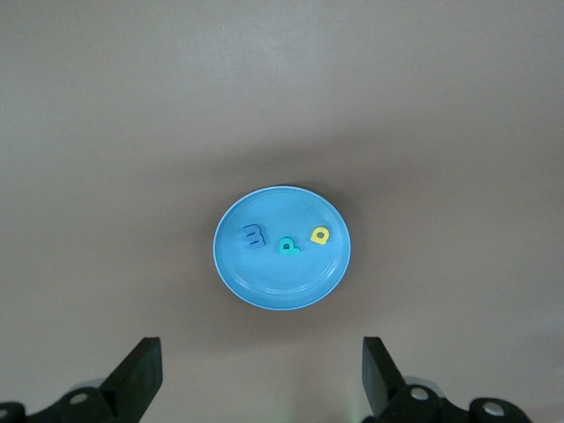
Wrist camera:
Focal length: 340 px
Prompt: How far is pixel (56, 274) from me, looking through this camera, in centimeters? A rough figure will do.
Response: Approximately 52cm

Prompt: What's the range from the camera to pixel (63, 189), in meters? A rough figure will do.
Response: Approximately 0.48m

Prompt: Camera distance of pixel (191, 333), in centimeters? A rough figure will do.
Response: Approximately 56cm

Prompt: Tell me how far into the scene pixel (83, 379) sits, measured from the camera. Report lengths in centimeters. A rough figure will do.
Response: Approximately 59cm

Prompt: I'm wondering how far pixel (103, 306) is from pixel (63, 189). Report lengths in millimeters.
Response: Approximately 193mm

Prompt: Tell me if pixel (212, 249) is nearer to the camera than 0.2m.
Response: No

